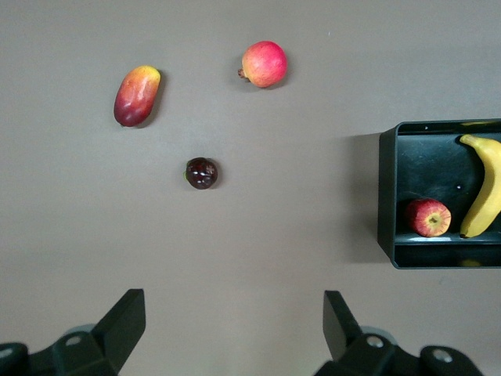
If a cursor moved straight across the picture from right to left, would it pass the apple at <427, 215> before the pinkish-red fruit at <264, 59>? yes
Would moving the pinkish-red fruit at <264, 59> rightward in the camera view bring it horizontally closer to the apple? yes
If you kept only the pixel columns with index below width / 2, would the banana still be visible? no
